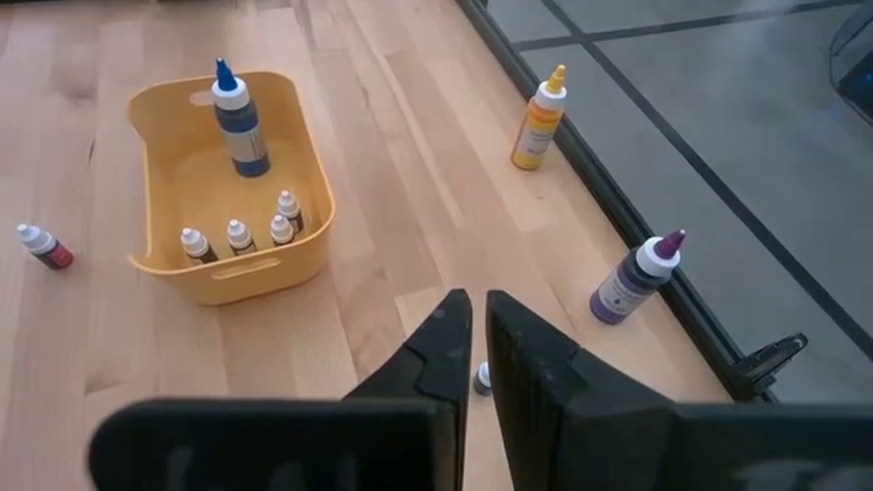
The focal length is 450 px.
Question: Is the purple bottle at column 644, row 270 narrow enough for the robot's fingers, which open to 10 millimetres?
Answer: No

Question: From the camera's view, does the purple bottle at column 644, row 270 sit to the right or to the left of the taller blue-capped bottle at column 235, row 104?
Answer: Right

Question: With respect to the image's vertical axis, is the taller blue-capped bottle at column 235, row 104 displaced down or up from the purple bottle at column 644, row 270?
Answer: Up

Question: Do you think the taller blue-capped bottle at column 235, row 104 is too wide for the gripper fingers if they open to 50 millimetres?
Answer: No

